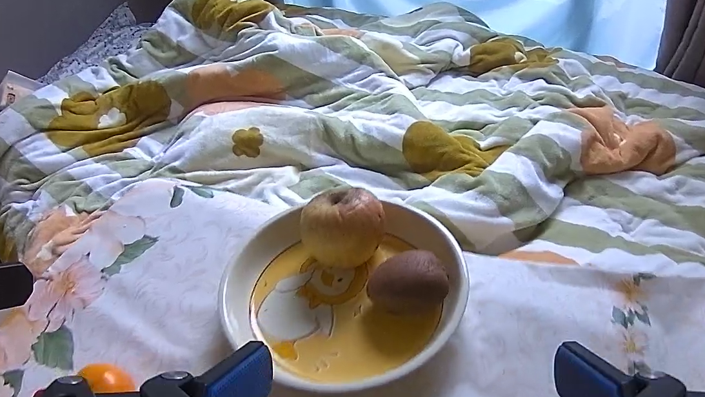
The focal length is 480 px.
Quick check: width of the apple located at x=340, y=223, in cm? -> 6.8 cm
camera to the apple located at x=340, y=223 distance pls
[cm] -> 37.6 cm
